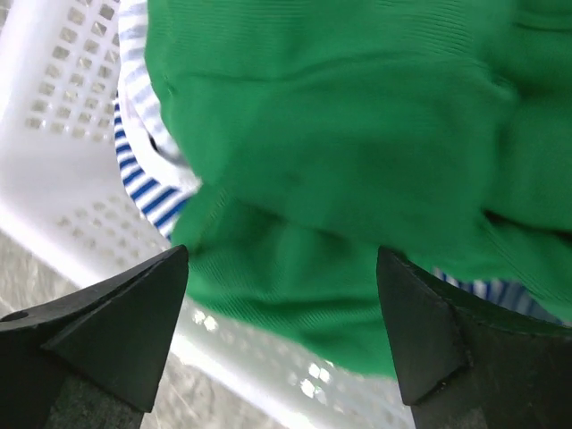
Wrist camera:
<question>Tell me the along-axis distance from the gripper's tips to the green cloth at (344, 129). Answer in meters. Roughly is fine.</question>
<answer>about 0.03 meters</answer>
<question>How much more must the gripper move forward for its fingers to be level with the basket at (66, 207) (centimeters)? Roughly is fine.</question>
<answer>about 5 centimeters</answer>
